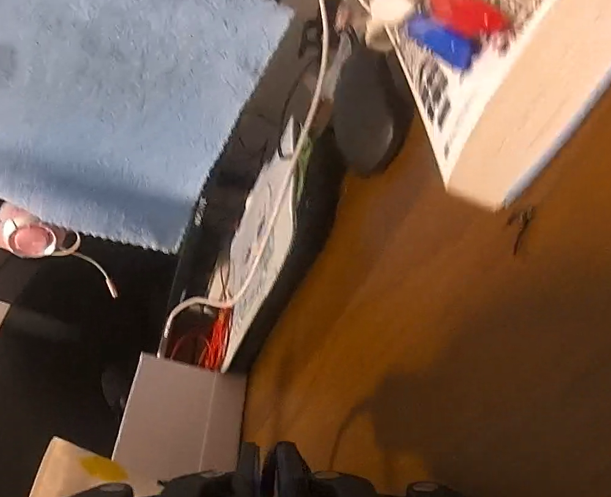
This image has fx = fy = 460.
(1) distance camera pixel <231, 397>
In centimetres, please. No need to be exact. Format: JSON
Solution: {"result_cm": 44}
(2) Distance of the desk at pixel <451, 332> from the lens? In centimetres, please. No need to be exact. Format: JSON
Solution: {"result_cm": 15}
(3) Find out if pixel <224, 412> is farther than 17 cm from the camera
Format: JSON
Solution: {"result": true}
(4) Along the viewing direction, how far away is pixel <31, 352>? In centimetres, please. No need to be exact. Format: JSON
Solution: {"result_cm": 66}
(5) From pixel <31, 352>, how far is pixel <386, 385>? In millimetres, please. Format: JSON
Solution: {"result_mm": 699}
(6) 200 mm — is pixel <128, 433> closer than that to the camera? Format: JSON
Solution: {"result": false}
